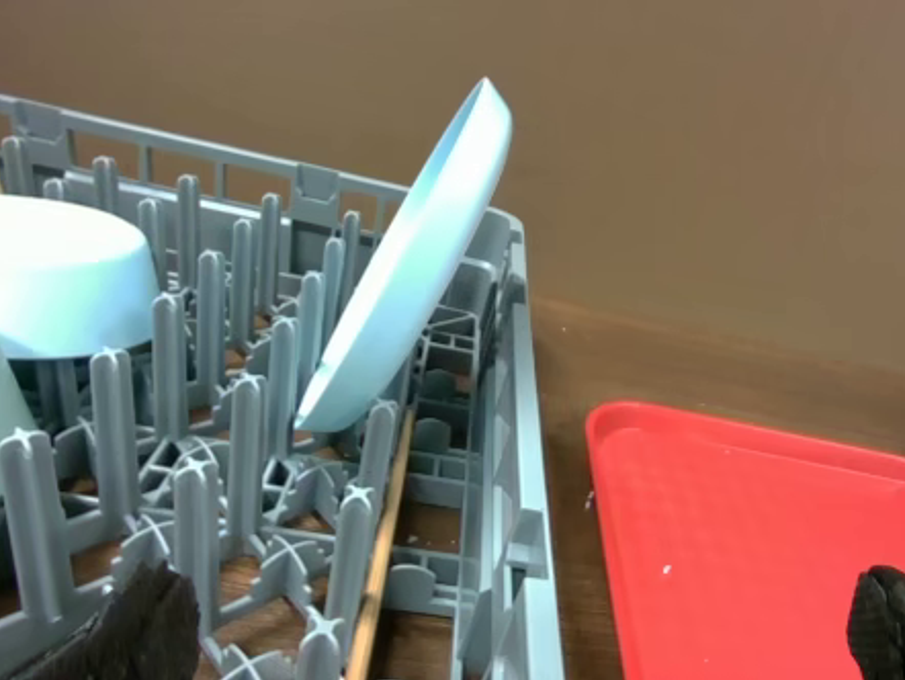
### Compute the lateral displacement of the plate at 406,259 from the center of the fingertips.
Left 4.1 cm.

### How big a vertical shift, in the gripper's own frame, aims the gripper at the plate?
Up 0.4 cm.

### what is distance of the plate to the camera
About 23.4 cm.

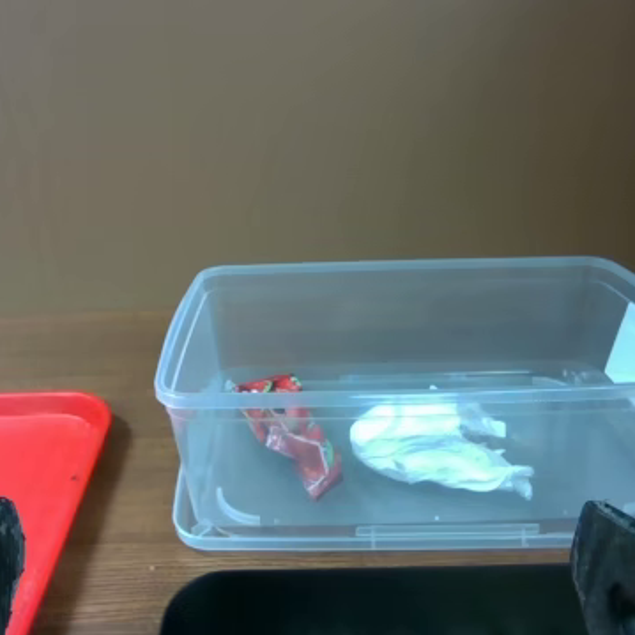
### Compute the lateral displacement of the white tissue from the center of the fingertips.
Right 7.1 cm.

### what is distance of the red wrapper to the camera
About 29.5 cm.

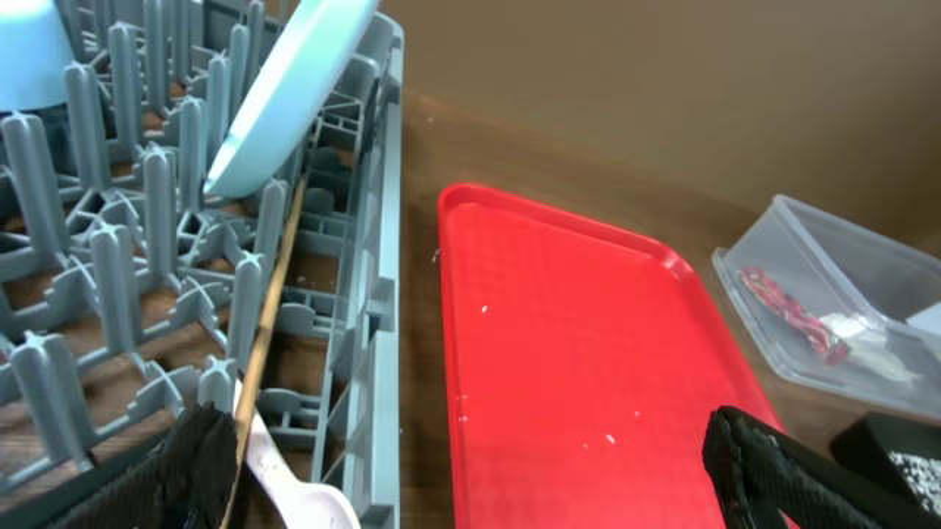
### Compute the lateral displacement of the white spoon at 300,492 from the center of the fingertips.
Left 5.9 cm.

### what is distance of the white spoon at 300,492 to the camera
About 16.7 cm.

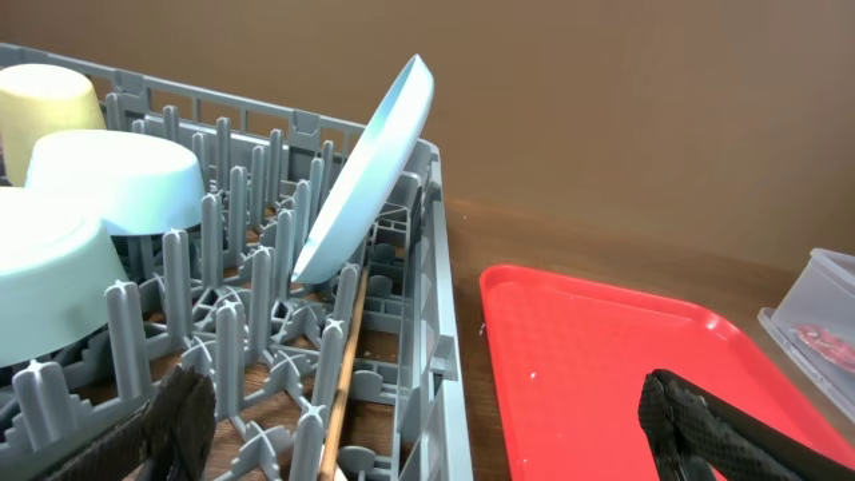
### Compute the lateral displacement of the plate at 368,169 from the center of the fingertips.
Left 3.2 cm.

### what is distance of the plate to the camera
About 23.5 cm.

